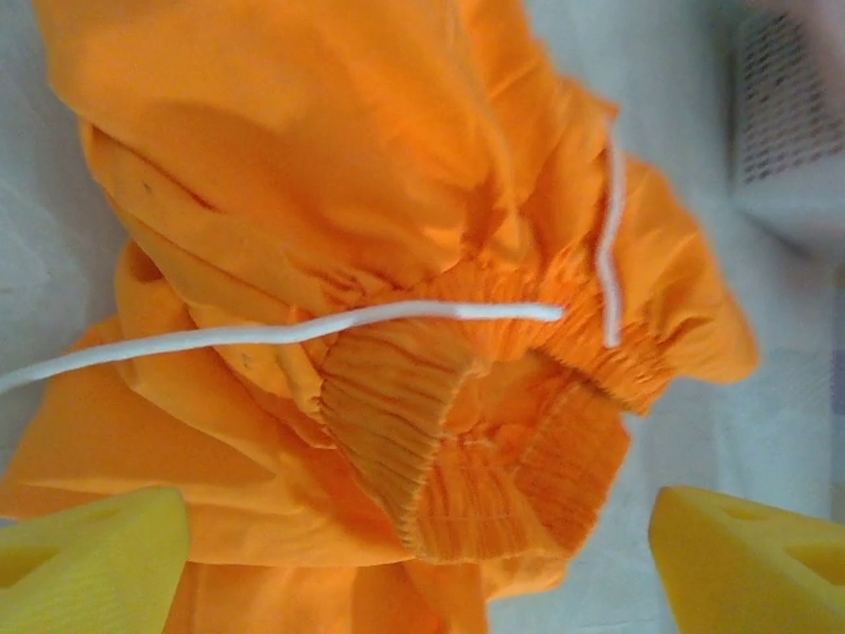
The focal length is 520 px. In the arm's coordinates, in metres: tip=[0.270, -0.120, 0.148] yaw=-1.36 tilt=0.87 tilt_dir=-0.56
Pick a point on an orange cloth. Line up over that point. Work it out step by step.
Orange cloth: at (304, 159)
Where the gripper would land: (251, 465)
Error right in the image ≈ 0.006 m
Error up in the image ≈ 0.090 m
Image right, in the arm's axes = (cos(yaw), sin(yaw)) = (cos(-1.36), sin(-1.36)) = (0.209, -0.978)
Image up, in the arm's axes = (-sin(yaw), cos(yaw)) = (0.978, 0.209)
Move = error right × image right + error up × image up = 0.006 × (0.209, -0.978) + 0.090 × (0.978, 0.209) = (0.089, 0.013) m
Target = tip + move = (0.270, -0.120) + (0.089, 0.013) = (0.359, -0.107) m
Distance to move = √(0.089² + 0.013²) = 0.090 m
Lined up to begin with (within 0.02 m)? 0.090 ≥ 0.02, so no
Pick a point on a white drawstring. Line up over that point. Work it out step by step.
White drawstring: at (609, 280)
Where the gripper would land: (251, 465)
Error right in the image ≈ 0.158 m
Error up in the image ≈ 0.070 m
Image right, in the arm's axes = (cos(yaw), sin(yaw)) = (cos(-1.36), sin(-1.36)) = (0.209, -0.978)
Image up, in the arm's axes = (-sin(yaw), cos(yaw)) = (0.978, 0.209)
Move = error right × image right + error up × image up = 0.158 × (0.209, -0.978) + 0.070 × (0.978, 0.209) = (0.101, -0.140) m
Target = tip + move = (0.270, -0.120) + (0.101, -0.140) = (0.371, -0.260) m
Distance to move = √(0.101² + (-0.140)²) = 0.173 m
Lined up to begin with (within 0.02 m)? 0.173 ≥ 0.02, so no
